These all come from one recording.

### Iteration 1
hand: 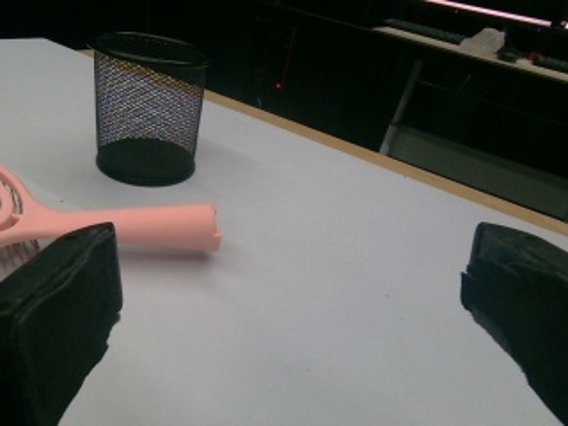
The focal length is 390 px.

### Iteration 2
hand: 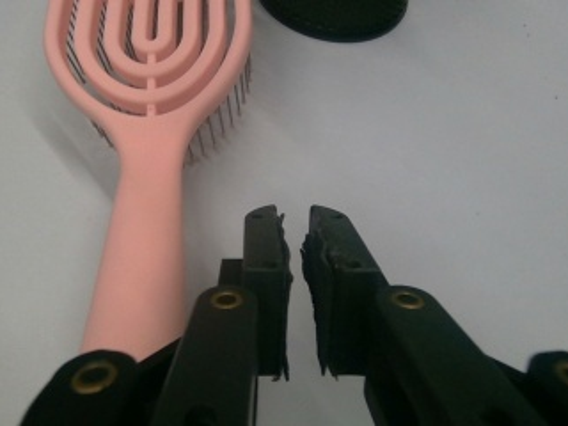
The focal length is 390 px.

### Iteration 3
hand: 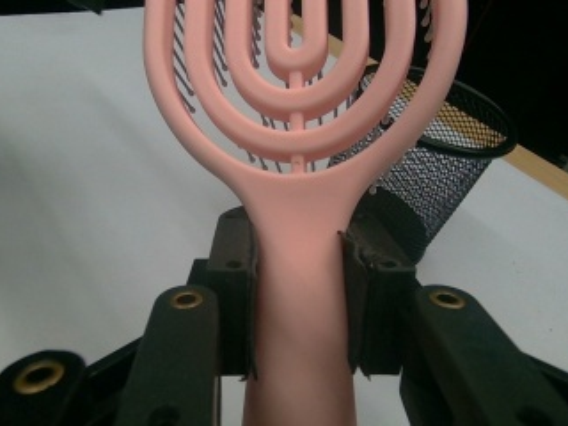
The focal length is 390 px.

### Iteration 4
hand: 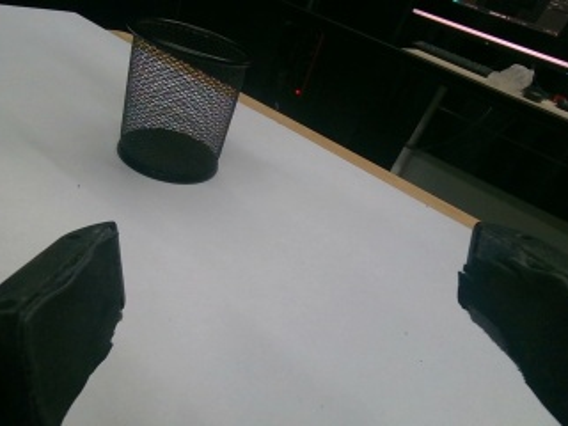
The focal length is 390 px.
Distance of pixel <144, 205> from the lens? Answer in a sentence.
The camera depth at pixel <144, 205> is 25.4 centimeters.
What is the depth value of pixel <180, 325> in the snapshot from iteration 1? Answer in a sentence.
Measured from the camera, pixel <180, 325> in the snapshot from iteration 1 is 19.5 centimeters away.
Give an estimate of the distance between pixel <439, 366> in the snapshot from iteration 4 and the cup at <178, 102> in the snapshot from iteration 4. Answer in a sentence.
Pixel <439, 366> in the snapshot from iteration 4 and the cup at <178, 102> in the snapshot from iteration 4 are 23.1 centimeters apart.
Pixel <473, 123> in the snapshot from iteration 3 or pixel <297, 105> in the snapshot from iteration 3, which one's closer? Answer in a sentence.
When pixel <297, 105> in the snapshot from iteration 3 and pixel <473, 123> in the snapshot from iteration 3 are compared by distance to the camera, the closer is pixel <297, 105> in the snapshot from iteration 3.
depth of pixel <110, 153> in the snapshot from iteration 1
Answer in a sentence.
Pixel <110, 153> in the snapshot from iteration 1 appears at a camera distance of 28.8 centimeters.
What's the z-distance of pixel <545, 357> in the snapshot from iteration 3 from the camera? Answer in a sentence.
The camera sees pixel <545, 357> in the snapshot from iteration 3 at a depth of 22.9 centimeters.
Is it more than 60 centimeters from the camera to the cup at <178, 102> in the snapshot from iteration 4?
no
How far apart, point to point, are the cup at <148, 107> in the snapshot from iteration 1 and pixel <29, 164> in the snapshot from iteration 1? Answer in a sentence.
The actual distance between the cup at <148, 107> in the snapshot from iteration 1 and pixel <29, 164> in the snapshot from iteration 1 is close to 11.1 centimeters.
